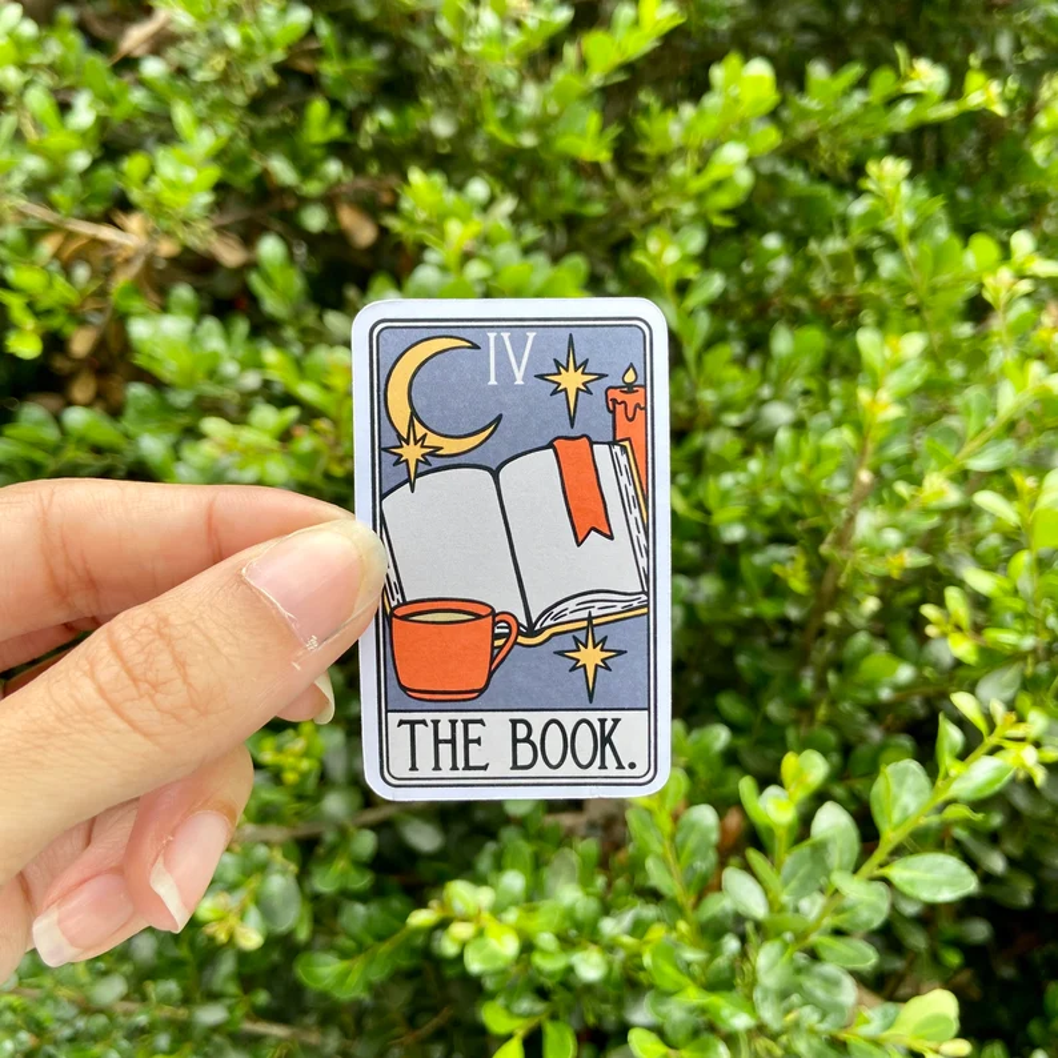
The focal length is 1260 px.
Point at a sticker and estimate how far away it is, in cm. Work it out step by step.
Position in the image: (513, 546)
Edge pixels: (509, 303), (521, 794)
Apparent size = sqrt((521 - 509)^2 + (794 - 303)^2) = 491 px
Real size ≈ 6.6 cm
Depth = focal length * real size / apparent size = 1260 * 6.6 / 491 = 16.9 cm
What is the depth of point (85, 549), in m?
0.180
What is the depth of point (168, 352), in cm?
17.6
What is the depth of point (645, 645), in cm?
17.2
